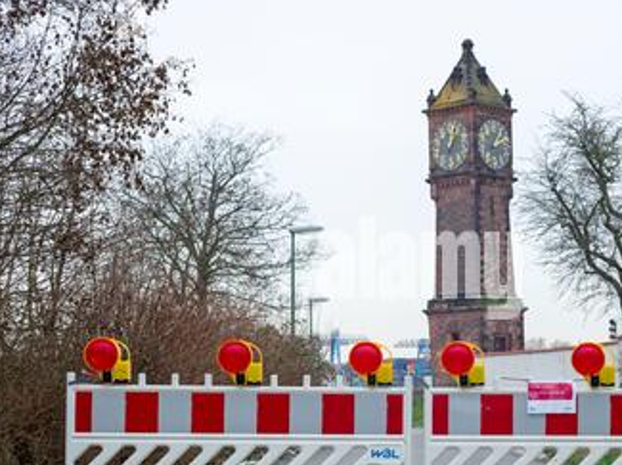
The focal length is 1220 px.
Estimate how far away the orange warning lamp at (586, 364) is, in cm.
824.2
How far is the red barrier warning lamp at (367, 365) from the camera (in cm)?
825.8
